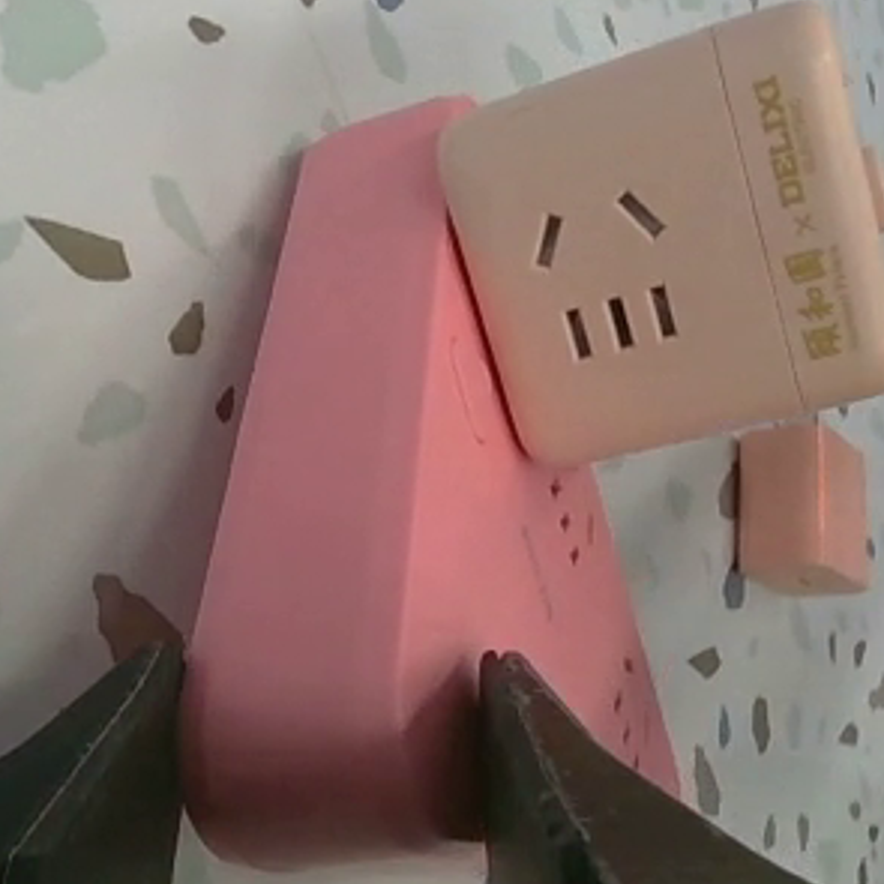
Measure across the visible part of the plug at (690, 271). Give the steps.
Real size ~ 5.4 cm
Endpoints: (624, 59), (738, 425)
Apparent size = sqrt((738 - 624)**2 + (425 - 59)**2) = 383 px
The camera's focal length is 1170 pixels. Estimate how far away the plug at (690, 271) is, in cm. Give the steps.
Distance from the camera = focal length * real size / apparent size = 1170 * 5.4 / 383 = 16.5 cm
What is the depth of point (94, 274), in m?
0.179
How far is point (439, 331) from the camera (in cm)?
16.3
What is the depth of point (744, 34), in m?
0.155
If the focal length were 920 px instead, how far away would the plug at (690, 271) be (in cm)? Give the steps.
Distance from the camera = focal length * real size / apparent size = 920 * 5.4 / 383 = 13.0 cm
